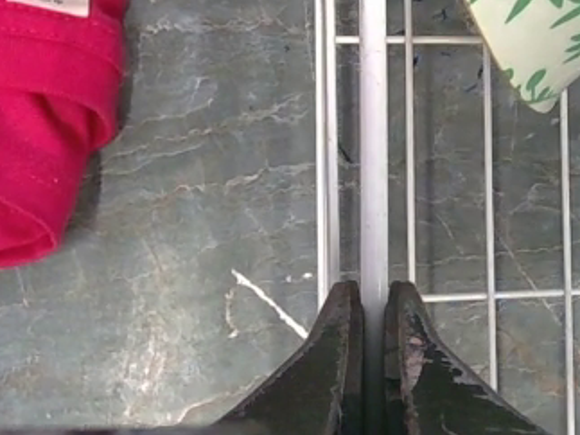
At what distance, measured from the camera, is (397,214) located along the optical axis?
26.7cm

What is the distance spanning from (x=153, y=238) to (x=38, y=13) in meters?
0.09

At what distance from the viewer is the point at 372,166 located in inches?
4.98

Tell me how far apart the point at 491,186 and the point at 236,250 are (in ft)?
0.33

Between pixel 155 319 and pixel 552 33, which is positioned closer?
pixel 552 33

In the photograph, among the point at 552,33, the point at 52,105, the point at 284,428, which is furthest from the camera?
the point at 52,105

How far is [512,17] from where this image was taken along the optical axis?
0.14 metres

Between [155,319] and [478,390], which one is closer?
[478,390]

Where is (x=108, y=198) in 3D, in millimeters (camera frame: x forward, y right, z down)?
(268, -65, -7)

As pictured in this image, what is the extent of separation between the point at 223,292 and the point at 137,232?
3.8 centimetres

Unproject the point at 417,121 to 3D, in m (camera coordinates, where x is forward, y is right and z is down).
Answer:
(0.267, 0.049, -0.037)

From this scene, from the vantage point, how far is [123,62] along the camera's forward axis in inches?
10.42

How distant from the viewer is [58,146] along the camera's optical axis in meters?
0.25

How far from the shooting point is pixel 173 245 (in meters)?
0.27

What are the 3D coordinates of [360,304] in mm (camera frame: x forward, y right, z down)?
(127, 13, 16)

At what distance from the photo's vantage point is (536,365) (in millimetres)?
266

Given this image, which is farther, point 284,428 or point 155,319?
point 155,319

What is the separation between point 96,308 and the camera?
0.27m

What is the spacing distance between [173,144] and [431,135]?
9.8 centimetres

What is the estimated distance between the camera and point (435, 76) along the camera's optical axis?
26.7 centimetres

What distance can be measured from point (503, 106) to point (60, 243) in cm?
17.5

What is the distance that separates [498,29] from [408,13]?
12.5 cm

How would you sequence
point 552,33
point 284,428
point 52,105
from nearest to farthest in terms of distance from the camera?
point 284,428, point 552,33, point 52,105
